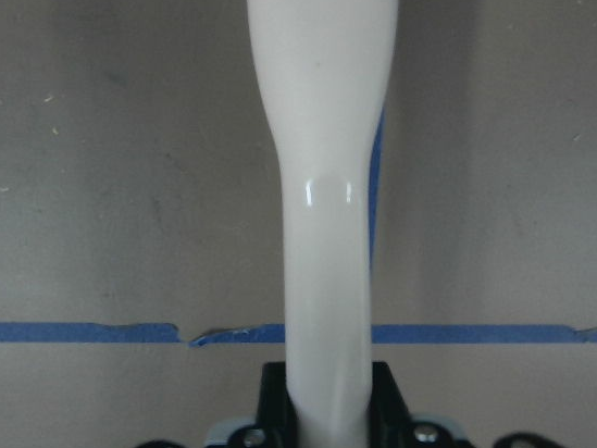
The estimated depth of point 241,97 from the camera is 209 millimetres.
Seen from the camera, point 422,326 lies at a depth of 243 millimetres.
By my estimate, point 71,299 is 227 millimetres from the camera.
